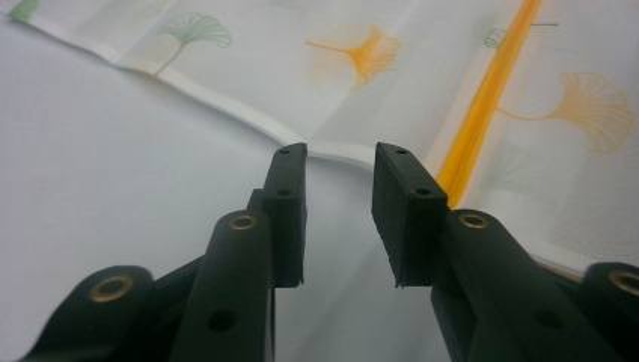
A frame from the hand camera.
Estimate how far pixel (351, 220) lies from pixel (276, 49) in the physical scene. 12.6cm.
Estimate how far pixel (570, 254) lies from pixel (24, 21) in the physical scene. 40.7cm.
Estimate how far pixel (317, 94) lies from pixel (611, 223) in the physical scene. 15.3cm.
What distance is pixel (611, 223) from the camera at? 13.9cm.
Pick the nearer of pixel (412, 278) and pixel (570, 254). Pixel (412, 278).
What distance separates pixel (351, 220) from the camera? 15.1cm.
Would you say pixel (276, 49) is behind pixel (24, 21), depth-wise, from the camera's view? No.
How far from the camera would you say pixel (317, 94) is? 19.0cm.
